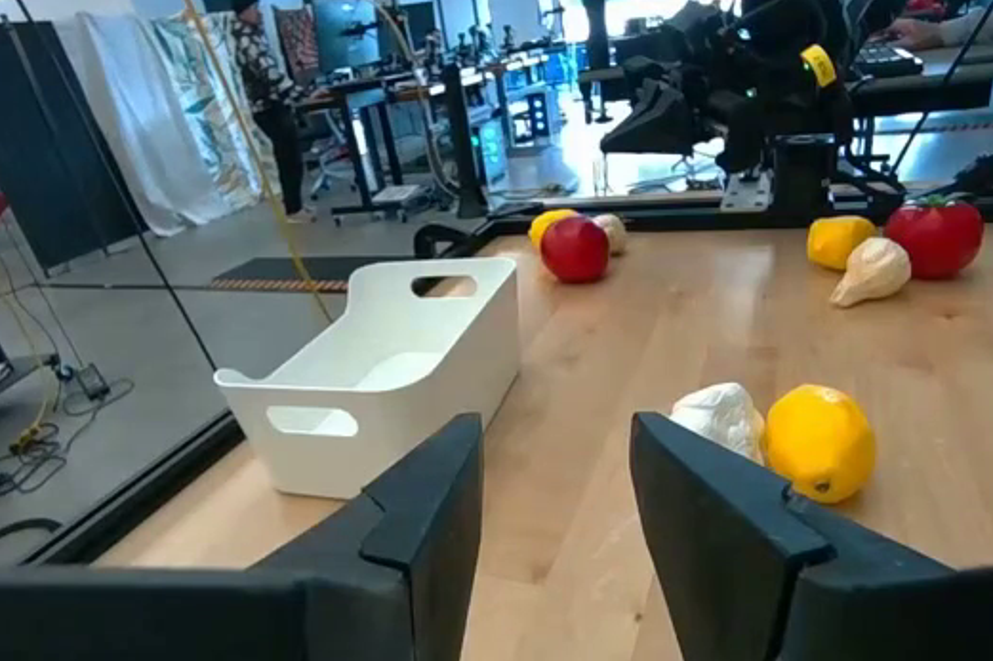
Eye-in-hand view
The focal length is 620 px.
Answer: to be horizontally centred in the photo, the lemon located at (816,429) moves left.
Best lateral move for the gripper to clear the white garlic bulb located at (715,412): left.
